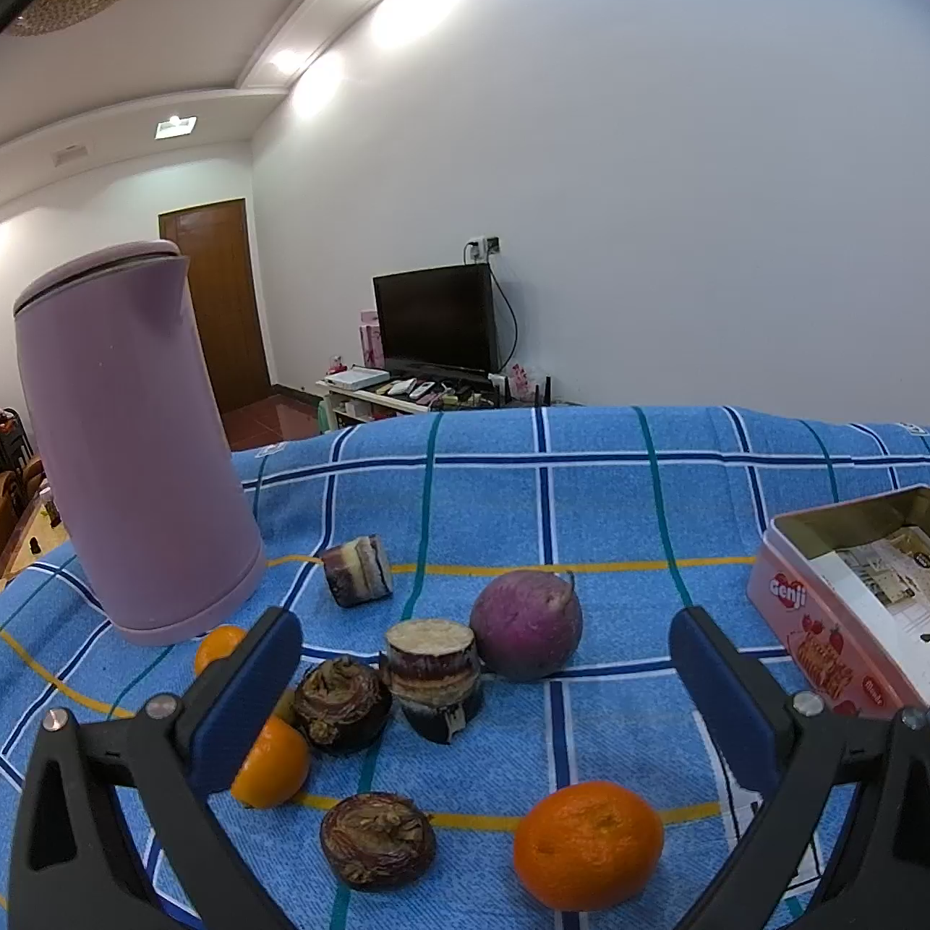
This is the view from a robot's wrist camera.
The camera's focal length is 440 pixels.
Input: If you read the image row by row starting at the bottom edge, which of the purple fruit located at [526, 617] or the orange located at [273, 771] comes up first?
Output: the orange
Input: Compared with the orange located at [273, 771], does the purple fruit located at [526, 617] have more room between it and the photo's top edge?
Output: no
